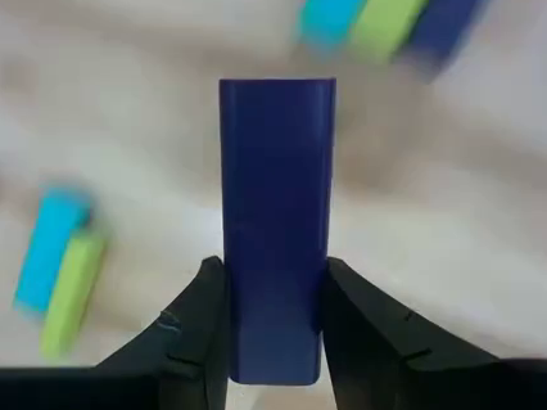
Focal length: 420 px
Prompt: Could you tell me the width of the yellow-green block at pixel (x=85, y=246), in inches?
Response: About 0.8 in.

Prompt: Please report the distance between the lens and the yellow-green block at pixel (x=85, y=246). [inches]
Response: About 8.8 in.

